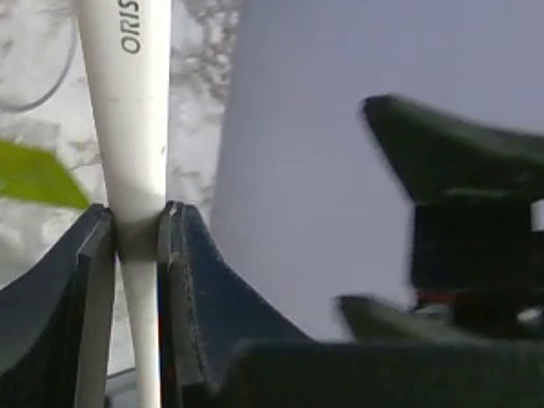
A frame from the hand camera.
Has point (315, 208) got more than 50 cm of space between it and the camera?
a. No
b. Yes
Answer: b
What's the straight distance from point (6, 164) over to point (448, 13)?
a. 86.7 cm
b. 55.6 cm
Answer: b
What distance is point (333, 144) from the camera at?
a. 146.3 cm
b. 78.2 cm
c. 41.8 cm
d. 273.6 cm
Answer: b
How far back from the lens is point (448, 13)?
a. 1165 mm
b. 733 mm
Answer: b
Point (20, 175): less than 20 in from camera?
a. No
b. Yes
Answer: b
